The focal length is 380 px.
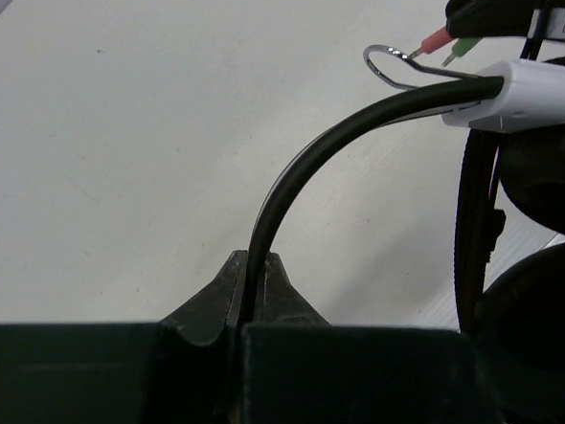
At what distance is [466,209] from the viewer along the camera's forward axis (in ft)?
0.568

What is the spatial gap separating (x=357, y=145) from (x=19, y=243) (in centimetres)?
43.4

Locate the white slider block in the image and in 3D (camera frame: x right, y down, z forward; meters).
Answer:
(537,91), at (0.079, -0.037, 0.118)

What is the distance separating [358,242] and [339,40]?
0.757 ft

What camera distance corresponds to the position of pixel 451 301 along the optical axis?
379 millimetres

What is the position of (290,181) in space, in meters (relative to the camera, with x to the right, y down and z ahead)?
(0.003, -0.010, 0.121)

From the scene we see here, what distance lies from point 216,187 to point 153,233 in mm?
93

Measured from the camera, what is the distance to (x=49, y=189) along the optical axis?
46.7 centimetres

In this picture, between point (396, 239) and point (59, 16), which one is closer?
point (396, 239)

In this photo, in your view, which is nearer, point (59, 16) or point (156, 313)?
point (156, 313)

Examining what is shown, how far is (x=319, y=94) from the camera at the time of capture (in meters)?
0.428

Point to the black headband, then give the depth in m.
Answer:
[288,182], 0.121 m

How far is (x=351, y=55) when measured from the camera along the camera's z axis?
428 mm

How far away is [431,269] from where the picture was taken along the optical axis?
1.265 feet

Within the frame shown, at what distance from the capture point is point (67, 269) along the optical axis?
1.470ft

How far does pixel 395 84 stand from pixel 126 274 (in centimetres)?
36.6

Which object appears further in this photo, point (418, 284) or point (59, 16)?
point (59, 16)

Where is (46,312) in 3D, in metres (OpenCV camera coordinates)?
(-0.289, 0.123, 0.445)

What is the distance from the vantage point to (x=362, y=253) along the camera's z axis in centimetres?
39.8
